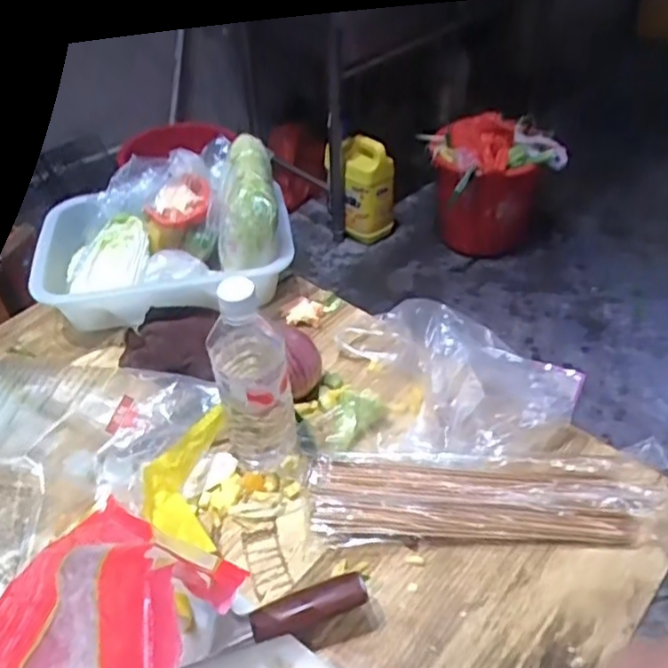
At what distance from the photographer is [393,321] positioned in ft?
2.393

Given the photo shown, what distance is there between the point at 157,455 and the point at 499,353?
1.136 ft

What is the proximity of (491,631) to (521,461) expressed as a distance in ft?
0.505

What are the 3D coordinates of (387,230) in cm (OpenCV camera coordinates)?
(13.8, -26.6, 171.6)

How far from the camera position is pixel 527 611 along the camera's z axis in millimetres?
574

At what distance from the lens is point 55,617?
1.577ft

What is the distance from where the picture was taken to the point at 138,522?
58.4 cm

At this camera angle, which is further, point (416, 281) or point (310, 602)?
point (416, 281)

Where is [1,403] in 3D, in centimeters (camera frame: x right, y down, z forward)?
(-32.7, 6.9, 65.8)

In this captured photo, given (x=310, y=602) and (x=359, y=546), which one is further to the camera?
(x=359, y=546)

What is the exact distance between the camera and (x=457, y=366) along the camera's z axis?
0.647 m

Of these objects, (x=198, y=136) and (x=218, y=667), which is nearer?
(x=218, y=667)

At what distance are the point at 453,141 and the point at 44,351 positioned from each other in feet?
3.506

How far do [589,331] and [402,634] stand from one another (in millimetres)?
1253

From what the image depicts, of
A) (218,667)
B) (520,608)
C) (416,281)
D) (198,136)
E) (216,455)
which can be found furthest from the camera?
(416,281)

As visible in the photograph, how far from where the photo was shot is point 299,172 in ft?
5.739

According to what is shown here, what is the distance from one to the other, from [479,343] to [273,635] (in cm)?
33.1

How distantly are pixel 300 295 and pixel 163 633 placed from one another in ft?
1.579

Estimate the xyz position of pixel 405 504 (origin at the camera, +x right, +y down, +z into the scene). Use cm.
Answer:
(6.6, 15.7, 61.6)

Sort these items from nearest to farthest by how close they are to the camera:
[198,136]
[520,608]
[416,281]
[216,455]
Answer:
[520,608], [216,455], [198,136], [416,281]

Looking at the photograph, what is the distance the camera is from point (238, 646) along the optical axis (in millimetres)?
522

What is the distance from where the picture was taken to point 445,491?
24.56 inches

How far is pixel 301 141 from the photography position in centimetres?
171.1
